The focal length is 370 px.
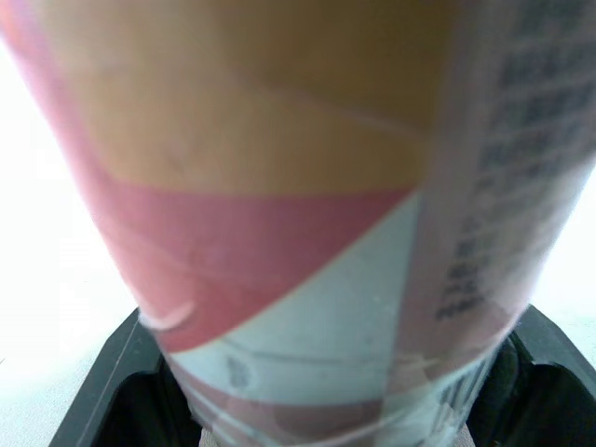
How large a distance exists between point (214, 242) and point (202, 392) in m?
0.030

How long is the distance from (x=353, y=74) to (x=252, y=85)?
0.011m

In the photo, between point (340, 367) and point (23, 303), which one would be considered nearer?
point (340, 367)

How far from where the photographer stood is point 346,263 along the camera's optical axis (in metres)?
0.050

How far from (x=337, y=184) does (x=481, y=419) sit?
55 millimetres

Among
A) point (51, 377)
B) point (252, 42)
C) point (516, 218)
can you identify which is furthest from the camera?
point (51, 377)

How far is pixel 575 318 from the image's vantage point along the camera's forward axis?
0.099 metres

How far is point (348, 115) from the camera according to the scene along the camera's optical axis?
0.041 metres

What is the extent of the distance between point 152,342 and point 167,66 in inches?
1.89

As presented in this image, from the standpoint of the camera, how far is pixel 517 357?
0.061 metres

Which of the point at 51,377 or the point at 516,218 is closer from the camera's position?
the point at 516,218

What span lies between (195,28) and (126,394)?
0.057 meters

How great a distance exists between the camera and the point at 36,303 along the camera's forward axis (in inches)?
4.45

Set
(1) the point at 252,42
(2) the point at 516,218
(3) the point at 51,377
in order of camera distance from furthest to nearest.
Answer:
(3) the point at 51,377, (2) the point at 516,218, (1) the point at 252,42

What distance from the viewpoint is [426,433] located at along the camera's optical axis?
0.063m

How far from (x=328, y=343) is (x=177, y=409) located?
0.033m

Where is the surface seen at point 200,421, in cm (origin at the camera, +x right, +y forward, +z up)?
(-1.9, 6.9, -3.8)

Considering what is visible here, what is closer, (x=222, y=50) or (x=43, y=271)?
(x=222, y=50)

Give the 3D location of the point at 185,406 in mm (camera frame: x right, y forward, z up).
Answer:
(-21, 68, -34)

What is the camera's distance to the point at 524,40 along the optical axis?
4.2 centimetres

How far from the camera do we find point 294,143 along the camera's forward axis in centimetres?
4.3

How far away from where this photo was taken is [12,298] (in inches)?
4.46

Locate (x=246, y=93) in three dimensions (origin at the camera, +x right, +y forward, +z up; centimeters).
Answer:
(-0.6, 4.1, 1.5)
